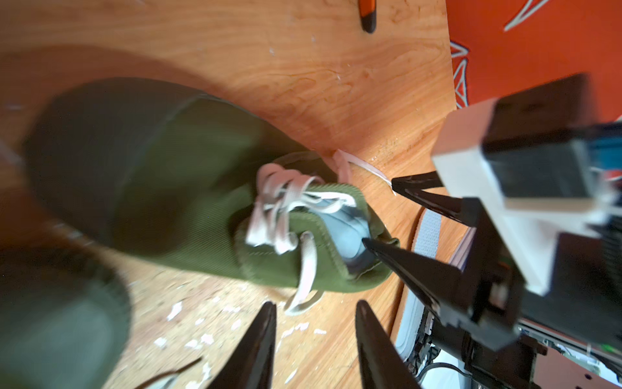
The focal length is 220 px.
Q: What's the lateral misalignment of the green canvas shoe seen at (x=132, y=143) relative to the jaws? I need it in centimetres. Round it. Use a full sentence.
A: Centering the tool tip on the green canvas shoe seen at (x=132, y=143) calls for a sideways translation of 9cm left.
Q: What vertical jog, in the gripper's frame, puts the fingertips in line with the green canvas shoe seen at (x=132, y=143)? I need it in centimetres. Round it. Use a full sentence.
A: For the arm to point straight at the green canvas shoe seen at (x=132, y=143), its up/down shift in the gripper frame is 6cm up.
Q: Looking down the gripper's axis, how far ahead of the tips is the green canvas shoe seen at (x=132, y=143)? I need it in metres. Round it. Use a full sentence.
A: The axial distance from the jaws to the green canvas shoe seen at (x=132, y=143) is 0.04m.
